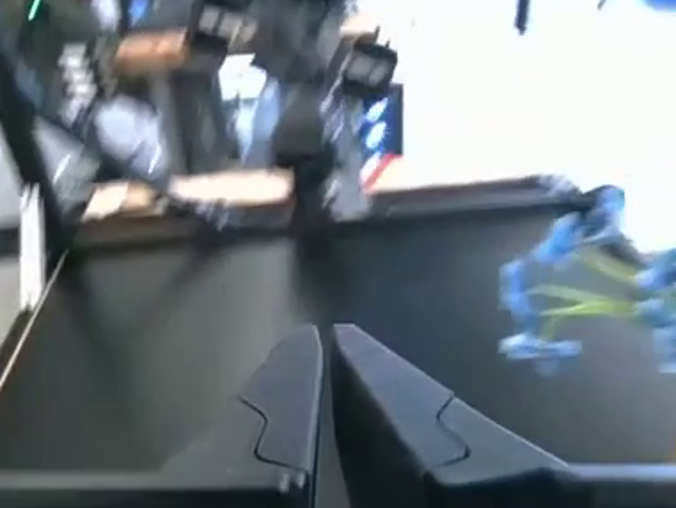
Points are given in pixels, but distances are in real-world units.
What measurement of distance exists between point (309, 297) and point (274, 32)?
0.336m

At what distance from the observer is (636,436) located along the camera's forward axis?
52.8cm

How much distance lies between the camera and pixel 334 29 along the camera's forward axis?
47.6cm

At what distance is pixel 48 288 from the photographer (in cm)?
74.4

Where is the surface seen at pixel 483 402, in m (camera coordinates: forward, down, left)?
(0.564, 0.141, -0.137)

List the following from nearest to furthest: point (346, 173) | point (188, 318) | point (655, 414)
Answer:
1. point (655, 414)
2. point (188, 318)
3. point (346, 173)

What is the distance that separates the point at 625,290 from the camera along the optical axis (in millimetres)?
686

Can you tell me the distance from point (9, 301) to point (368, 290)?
190.6 centimetres

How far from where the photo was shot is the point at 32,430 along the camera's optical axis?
55.0 cm

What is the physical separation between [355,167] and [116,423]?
18.38 inches

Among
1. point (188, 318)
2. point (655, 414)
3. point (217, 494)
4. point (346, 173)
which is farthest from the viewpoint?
point (346, 173)

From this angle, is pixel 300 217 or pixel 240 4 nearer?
pixel 240 4

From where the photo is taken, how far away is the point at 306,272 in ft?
2.451

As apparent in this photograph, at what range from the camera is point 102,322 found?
68.0cm

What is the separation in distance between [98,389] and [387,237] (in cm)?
41.9

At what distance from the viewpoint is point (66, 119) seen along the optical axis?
0.710 m

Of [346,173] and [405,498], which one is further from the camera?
[346,173]

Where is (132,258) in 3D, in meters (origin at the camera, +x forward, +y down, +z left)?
(0.791, 0.006, 0.289)

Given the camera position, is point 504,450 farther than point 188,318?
No

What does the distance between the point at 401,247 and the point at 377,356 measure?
69.8cm

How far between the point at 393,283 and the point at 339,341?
0.623m

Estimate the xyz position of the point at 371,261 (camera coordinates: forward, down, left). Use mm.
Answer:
(759, 10, -41)

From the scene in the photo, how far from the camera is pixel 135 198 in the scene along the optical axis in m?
0.898
